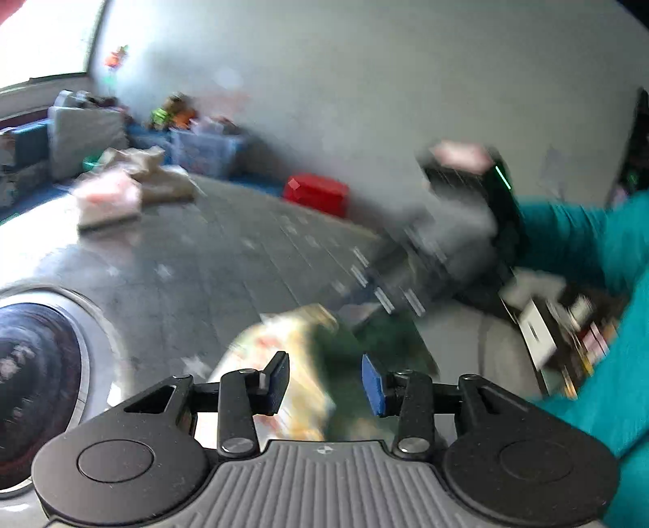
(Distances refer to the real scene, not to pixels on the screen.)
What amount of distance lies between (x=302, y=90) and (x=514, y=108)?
1212 millimetres

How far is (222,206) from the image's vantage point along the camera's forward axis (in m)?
0.544

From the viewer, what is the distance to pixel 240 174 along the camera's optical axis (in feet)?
5.514

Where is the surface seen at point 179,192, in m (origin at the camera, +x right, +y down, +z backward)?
(-0.291, -0.183, -0.528)

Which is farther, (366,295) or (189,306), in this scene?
(189,306)

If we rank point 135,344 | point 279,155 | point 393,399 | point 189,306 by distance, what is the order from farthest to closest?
point 279,155 > point 189,306 > point 135,344 > point 393,399

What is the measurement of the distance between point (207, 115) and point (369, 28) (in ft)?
3.784

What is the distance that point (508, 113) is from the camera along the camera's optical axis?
4.108 feet

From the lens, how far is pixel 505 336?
5.352 ft

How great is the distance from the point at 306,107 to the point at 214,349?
1.645m

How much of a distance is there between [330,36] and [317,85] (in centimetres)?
32.2

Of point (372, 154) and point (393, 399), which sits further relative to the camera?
point (372, 154)

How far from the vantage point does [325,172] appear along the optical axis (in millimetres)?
1677

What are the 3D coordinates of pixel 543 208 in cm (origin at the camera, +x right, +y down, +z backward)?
(24.3, -8.5, -26.6)

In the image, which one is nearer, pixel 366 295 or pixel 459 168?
pixel 459 168

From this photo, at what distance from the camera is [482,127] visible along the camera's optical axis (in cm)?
133.5

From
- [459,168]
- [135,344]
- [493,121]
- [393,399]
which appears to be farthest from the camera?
[493,121]

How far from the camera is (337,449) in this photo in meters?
0.058

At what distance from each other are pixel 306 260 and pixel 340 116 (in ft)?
4.562

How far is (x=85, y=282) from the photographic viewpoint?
28.0cm

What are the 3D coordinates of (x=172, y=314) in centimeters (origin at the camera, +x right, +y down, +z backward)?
(-16.3, 3.1, -28.9)

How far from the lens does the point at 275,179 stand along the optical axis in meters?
1.756

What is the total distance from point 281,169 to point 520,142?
1440 millimetres
